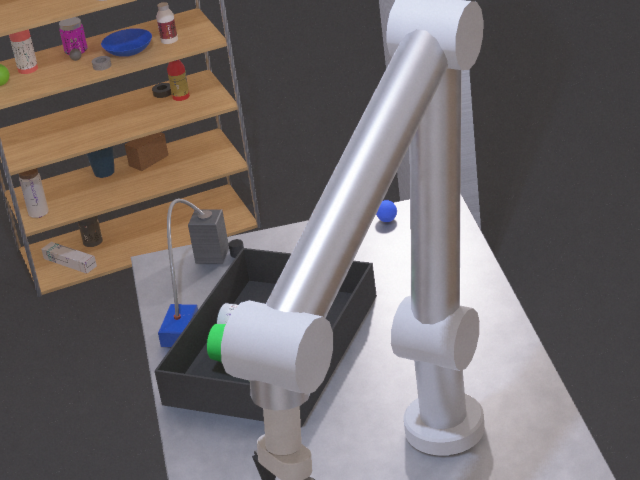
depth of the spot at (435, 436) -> Seen from the camera, the spot at (435, 436) lies at a depth of 2.45 m.
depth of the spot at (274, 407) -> Seen from the camera, the spot at (274, 407) lies at a depth of 1.94 m.
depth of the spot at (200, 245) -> Seen from the camera, the spot at (200, 245) lies at a depth of 2.99 m.
